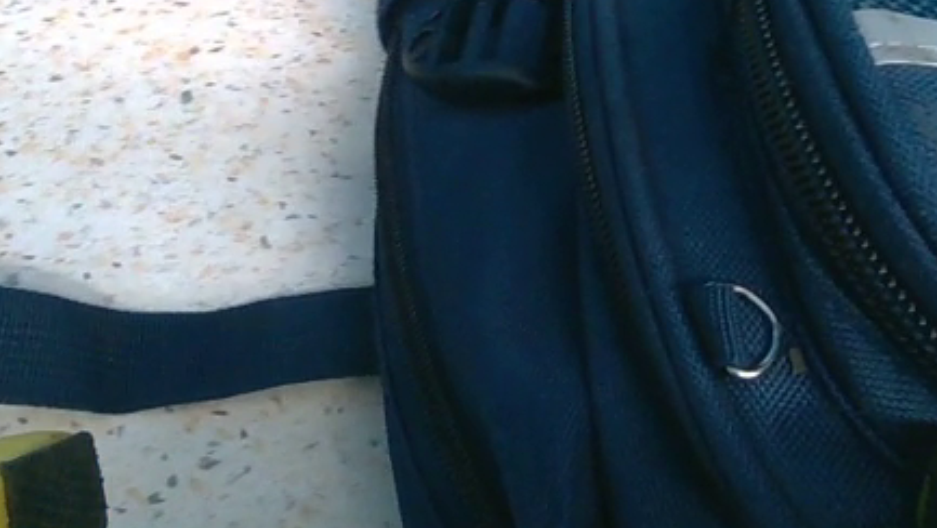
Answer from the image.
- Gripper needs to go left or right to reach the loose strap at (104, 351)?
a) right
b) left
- b
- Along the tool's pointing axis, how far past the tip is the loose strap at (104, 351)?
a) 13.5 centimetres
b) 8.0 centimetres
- b
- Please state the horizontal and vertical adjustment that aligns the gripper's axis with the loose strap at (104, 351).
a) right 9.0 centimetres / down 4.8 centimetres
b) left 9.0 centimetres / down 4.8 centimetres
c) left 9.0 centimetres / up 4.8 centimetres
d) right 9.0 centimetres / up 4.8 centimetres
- b
